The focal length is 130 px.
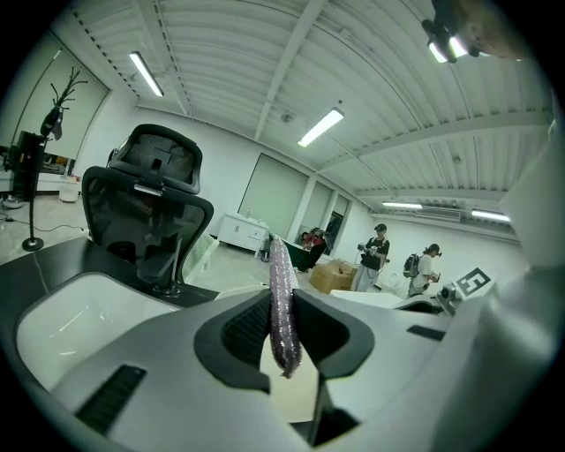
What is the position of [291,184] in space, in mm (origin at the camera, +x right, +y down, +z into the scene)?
(320, -1149, 3654)

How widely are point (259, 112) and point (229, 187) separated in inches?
71.69

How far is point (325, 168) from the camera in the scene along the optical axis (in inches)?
129.54

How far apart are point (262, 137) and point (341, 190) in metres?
2.903

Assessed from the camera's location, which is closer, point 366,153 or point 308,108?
point 308,108

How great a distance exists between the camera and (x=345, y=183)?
3879 mm

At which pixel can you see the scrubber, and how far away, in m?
(283, 309), 0.093 m

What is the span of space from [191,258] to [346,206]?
469.8 centimetres

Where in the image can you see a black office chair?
[149, 204]

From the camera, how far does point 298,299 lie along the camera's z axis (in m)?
0.090

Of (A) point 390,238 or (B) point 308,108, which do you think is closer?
(B) point 308,108

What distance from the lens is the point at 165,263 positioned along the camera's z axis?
0.211 meters

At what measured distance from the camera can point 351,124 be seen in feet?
5.602

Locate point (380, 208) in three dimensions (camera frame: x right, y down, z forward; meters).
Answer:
(3.734, -0.628, 4.289)

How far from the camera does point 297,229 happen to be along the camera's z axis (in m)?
3.836

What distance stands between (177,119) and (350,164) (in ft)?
14.923

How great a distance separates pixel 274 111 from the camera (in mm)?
2033

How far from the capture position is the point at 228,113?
7.766 ft
